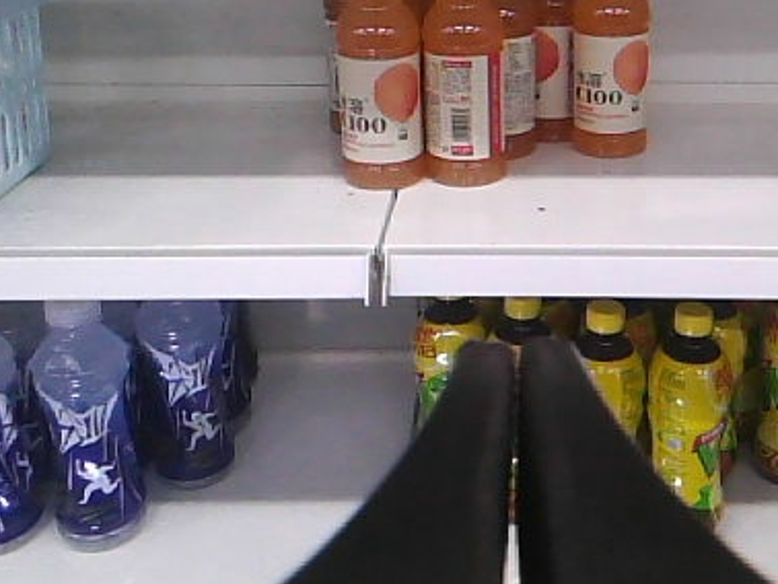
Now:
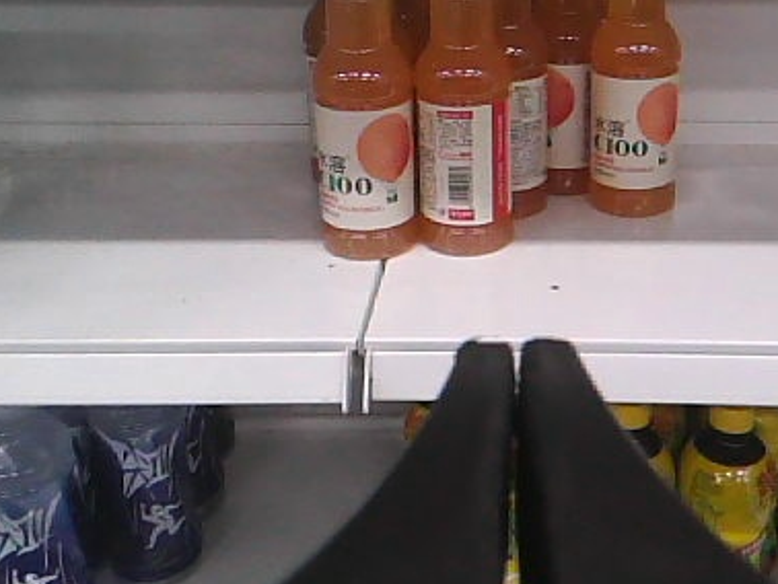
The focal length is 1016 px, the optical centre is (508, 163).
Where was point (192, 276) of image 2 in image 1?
[234, 201]
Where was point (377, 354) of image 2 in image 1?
[394, 257]
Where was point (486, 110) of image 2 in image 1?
[483, 60]
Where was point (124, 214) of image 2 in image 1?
[170, 157]
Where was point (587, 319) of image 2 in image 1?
[570, 233]
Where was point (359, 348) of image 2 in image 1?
[378, 254]
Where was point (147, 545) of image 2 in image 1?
[187, 448]
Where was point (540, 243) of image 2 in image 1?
[529, 178]
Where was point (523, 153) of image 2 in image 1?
[515, 102]
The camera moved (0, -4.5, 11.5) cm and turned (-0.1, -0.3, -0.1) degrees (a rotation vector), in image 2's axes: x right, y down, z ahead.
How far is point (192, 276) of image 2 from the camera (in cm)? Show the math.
Match in image 1: (234, 201)
Lens distortion: small
Corrected for the turn = (234, 201) rotated by (0.1, 0.3, 0.1) degrees = (240, 199)
Disparity in y = 199 − 276 = -77 px
Pixels from centre = 199 − 163 = 36 px
Depth = (focal length × move down − pixels from centre × move ahead) ÷ disparity = (1016 × (-4.5) − 36 × 11.5) ÷ (-77) = (-4572 − 414) ÷ (-77) = -4986 ÷ (-77) = 64.8 cm
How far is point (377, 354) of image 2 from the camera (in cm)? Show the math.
Match in image 1: (394, 257)
Lens distortion: small
Corrected for the turn = (394, 257) rotated by (0.1, 0.3, 0.1) degrees = (399, 255)
Disparity in y = 255 − 354 = -99 px
Pixels from centre = 255 − 163 = 92 px
Depth = (focal length × move down − pixels from centre × move ahead) ÷ disparity = (1016 × (-4.5) − 92 × 11.5) ÷ (-99) = (-4572 − 1058) ÷ (-99) = -5630 ÷ (-99) = 56.9 cm
